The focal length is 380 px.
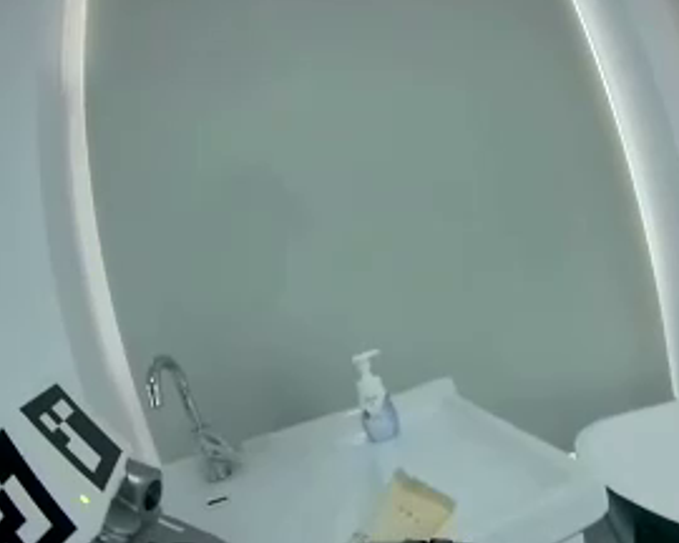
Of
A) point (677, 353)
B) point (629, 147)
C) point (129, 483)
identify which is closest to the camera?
point (129, 483)

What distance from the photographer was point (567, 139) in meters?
1.010

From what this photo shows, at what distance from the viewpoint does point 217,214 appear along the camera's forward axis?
970 millimetres

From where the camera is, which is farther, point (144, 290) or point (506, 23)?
point (506, 23)

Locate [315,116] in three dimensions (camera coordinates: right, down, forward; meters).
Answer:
(-0.069, -0.397, 1.002)

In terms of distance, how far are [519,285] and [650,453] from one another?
547 millimetres

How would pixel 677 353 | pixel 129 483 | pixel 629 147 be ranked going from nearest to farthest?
pixel 129 483 → pixel 677 353 → pixel 629 147

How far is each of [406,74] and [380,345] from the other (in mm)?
735

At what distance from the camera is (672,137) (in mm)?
835

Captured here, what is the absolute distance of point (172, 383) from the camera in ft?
2.993

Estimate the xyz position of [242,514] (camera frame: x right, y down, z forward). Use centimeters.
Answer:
(-18.3, 39.5, 56.6)

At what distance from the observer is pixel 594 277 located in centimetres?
95.7

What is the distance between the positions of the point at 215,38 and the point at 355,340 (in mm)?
905

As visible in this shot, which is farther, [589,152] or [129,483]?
[589,152]

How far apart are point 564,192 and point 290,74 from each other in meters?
0.815

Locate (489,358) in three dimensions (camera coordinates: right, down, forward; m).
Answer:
(0.389, 0.220, 0.925)

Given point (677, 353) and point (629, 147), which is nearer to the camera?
point (677, 353)

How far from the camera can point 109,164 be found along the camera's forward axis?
3.242 feet

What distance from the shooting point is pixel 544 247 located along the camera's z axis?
966 millimetres

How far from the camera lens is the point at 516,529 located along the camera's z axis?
0.877 feet

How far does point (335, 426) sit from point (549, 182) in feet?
2.873

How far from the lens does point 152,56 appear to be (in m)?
1.026

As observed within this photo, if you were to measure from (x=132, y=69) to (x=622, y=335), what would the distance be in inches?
63.26
